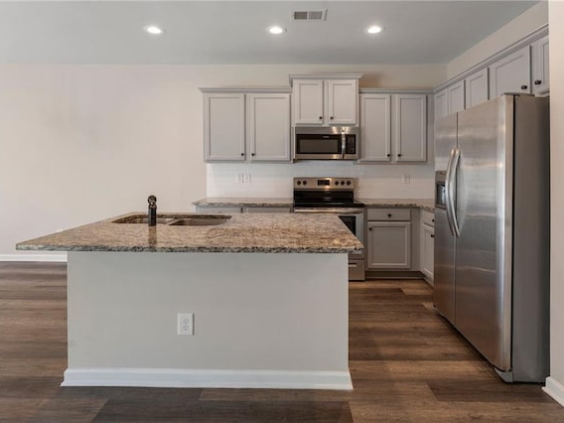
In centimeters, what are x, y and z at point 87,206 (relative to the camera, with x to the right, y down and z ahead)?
(-255, -7, 534)

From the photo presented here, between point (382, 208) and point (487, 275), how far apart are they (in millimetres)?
2077

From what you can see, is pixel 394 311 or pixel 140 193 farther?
pixel 140 193

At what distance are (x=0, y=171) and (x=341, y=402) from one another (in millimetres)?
5362

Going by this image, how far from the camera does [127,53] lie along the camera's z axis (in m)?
4.74

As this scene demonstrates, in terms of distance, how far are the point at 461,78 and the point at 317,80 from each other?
5.03 feet

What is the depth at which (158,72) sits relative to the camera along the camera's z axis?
17.1 ft

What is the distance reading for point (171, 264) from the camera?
7.38 ft

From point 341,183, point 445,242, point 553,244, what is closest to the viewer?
point 553,244

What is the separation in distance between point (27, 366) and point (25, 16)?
3.08 meters

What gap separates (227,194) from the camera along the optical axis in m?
5.18

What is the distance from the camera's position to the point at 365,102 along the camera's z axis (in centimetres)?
474

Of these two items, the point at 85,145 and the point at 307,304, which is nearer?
the point at 307,304

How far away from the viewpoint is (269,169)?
5.15 metres

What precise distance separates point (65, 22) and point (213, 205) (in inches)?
88.2

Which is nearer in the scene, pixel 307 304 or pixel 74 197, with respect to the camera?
pixel 307 304

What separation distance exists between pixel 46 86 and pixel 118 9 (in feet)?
7.89

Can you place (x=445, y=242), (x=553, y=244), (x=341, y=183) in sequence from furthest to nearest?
1. (x=341, y=183)
2. (x=445, y=242)
3. (x=553, y=244)

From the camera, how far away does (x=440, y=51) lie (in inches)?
178

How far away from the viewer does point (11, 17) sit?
375cm

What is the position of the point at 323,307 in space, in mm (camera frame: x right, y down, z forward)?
(229, 533, 2235)

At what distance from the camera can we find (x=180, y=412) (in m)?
2.03

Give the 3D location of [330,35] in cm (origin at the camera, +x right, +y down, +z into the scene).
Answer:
(48, -176, 401)
